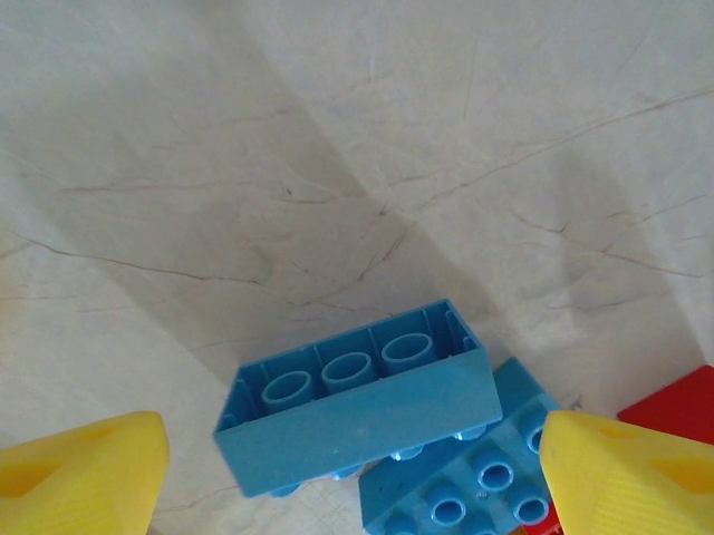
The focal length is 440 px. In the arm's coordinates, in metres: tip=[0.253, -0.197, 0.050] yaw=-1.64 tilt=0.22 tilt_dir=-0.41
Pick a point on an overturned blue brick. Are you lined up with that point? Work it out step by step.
Overturned blue brick: pixel (357, 407)
Spot straight below the gripper: (352, 421)
Gap right in the image ≈ 0.001 m
Gap up in the image ≈ 0.003 m
Image right, in the arm's axes = (cos(yaw), sin(yaw)) = (cos(-1.64), sin(-1.64)) = (-0.069, -0.998)
Image up, in the arm's axes = (-sin(yaw), cos(yaw)) = (0.998, -0.069)
Move = gap right × image right + gap up × image up = 0.001 × (-0.069, -0.998) + 0.003 × (0.998, -0.069) = (0.003, -0.001) m
Target = tip + move = (0.253, -0.197) + (0.003, -0.001) = (0.256, -0.198) m
Distance to move = √(0.003² + (-0.001)²) = 0.003 m
Lined up (within 0.02 m)? 0.003 < 0.02, so yes
